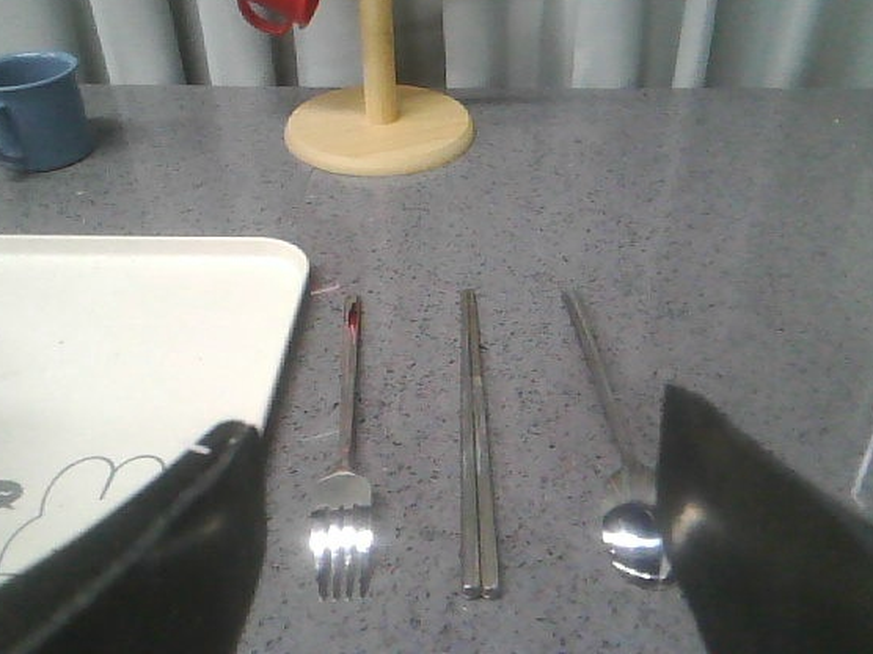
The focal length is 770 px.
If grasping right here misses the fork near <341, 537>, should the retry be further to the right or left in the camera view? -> left
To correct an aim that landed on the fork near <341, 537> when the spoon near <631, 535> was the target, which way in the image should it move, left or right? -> right
